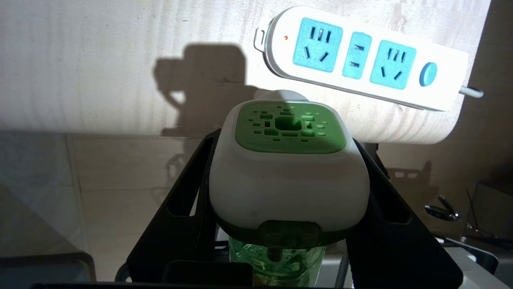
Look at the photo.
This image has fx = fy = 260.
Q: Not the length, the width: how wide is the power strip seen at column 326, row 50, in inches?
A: 2.0 inches
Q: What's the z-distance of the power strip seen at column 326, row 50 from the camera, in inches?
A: 7.8 inches
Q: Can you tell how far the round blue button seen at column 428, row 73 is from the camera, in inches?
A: 8.4 inches
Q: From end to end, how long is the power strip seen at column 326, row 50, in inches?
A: 7.2 inches
